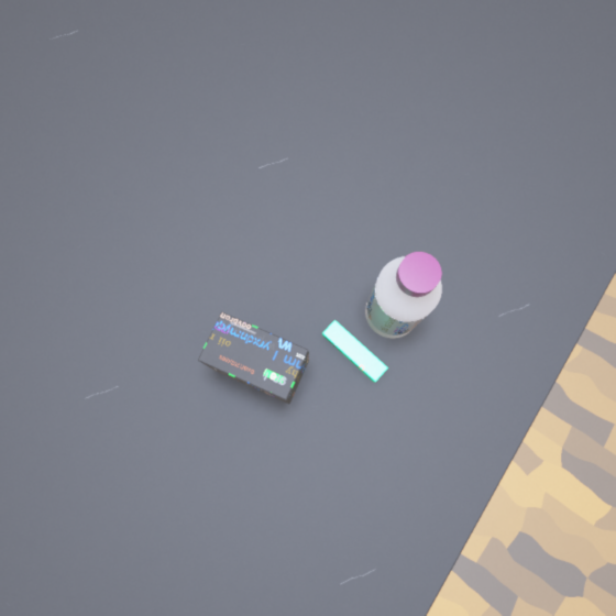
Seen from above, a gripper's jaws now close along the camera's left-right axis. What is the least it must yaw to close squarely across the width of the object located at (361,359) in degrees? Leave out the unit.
46

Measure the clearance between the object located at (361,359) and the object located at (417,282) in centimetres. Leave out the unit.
2

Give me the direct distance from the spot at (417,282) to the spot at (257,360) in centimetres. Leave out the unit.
14

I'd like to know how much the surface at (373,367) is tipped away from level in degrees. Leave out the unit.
1

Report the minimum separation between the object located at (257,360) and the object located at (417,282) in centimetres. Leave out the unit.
7

